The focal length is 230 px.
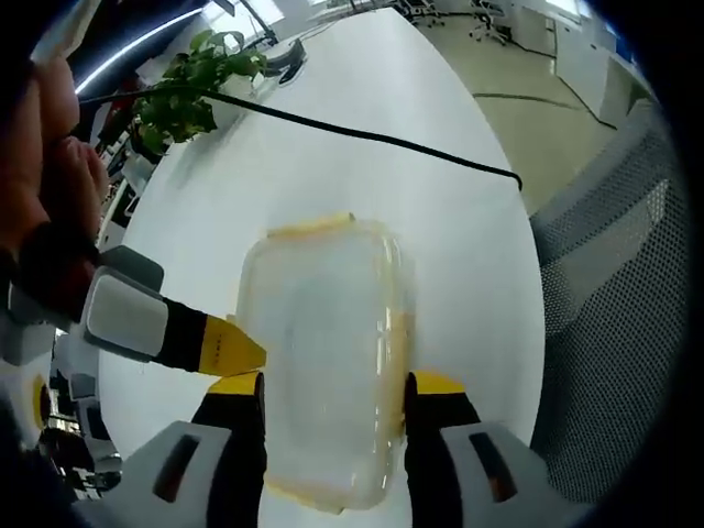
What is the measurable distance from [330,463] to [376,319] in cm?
13.6

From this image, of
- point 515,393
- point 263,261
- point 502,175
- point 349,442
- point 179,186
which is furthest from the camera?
point 179,186

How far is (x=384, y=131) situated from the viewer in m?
0.251

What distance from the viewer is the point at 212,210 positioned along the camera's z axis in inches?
13.04

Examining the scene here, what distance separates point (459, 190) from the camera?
0.191m

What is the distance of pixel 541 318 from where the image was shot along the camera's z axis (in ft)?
0.424

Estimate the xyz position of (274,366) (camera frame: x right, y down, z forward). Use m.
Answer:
(-0.068, 0.095, 0.197)

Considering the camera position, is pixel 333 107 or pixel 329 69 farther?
pixel 329 69

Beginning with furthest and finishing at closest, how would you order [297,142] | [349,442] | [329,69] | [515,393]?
1. [329,69]
2. [297,142]
3. [349,442]
4. [515,393]

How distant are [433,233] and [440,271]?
3.4 cm

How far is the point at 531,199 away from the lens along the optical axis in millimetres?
915

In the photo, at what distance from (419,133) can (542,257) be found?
0.621ft

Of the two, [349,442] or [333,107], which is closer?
[349,442]

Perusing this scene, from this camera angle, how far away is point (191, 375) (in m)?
0.233

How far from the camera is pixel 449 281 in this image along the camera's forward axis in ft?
0.555

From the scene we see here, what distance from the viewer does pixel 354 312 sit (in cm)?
18.8

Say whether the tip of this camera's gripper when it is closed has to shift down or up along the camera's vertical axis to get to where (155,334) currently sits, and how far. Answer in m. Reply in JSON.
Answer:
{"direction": "up", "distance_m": 0.027}

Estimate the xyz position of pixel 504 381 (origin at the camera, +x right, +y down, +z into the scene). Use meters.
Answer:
(0.115, 0.084, 0.126)

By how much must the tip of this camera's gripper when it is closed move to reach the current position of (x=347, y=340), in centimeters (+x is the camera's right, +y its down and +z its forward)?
(0.3, 1.0, 5.8)

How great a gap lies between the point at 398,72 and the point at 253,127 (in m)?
0.309

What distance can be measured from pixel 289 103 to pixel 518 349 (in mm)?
522

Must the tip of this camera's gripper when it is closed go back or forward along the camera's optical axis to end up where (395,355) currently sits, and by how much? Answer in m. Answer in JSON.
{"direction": "forward", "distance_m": 0.040}

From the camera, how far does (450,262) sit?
0.174 metres

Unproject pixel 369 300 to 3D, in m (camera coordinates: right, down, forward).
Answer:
(0.018, 0.029, 0.188)

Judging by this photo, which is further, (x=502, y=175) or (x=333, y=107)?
(x=333, y=107)

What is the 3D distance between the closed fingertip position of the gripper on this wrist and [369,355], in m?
0.056

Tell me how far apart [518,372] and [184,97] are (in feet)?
2.243
